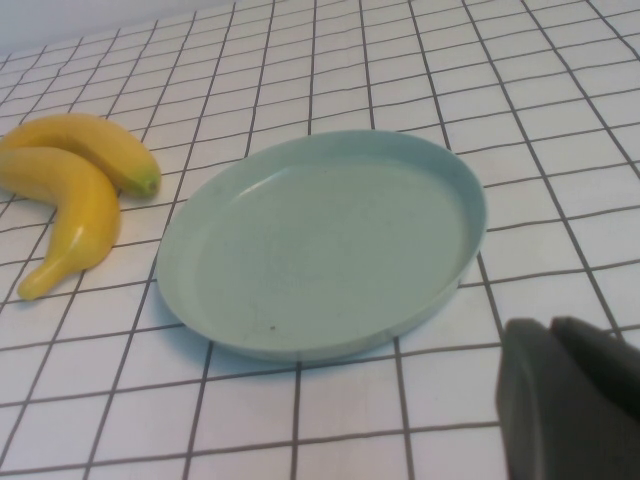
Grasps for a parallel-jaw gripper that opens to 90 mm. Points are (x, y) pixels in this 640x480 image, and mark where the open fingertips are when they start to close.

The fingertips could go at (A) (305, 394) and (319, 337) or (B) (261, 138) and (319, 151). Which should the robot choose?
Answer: A

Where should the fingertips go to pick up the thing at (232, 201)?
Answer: [[200, 376], [234, 326]]

